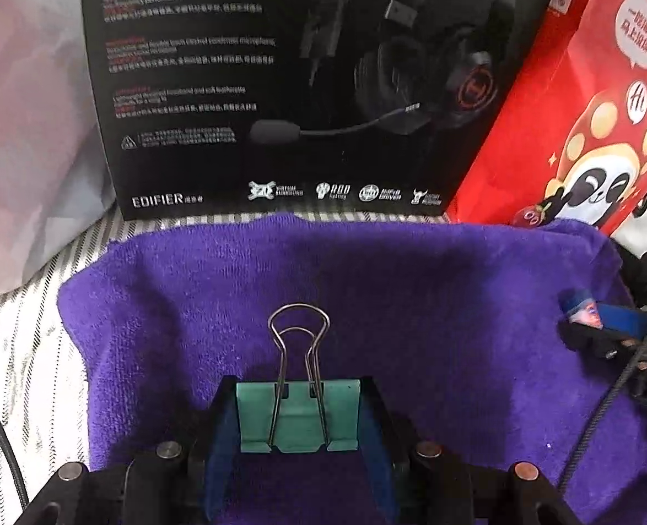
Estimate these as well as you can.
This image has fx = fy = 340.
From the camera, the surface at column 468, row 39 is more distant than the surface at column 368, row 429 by 37mm.
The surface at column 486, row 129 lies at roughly 171mm from the camera.
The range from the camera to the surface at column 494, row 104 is 157mm.
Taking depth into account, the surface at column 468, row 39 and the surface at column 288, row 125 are 99mm apart.
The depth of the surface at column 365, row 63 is 132mm.
